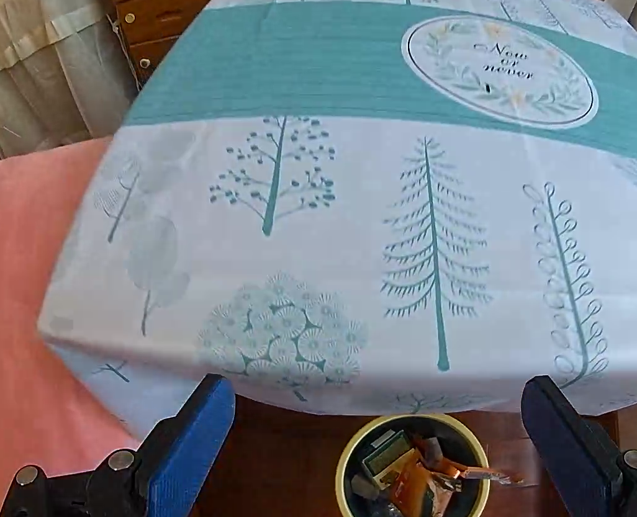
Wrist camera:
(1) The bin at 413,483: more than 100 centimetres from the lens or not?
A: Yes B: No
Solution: B
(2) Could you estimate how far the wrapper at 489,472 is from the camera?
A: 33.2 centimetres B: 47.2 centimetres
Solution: B
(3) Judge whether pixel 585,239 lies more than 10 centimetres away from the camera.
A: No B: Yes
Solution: B
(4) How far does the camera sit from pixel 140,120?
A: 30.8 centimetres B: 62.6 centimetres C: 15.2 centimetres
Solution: A
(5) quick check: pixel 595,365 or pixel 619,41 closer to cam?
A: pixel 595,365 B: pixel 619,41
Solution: A
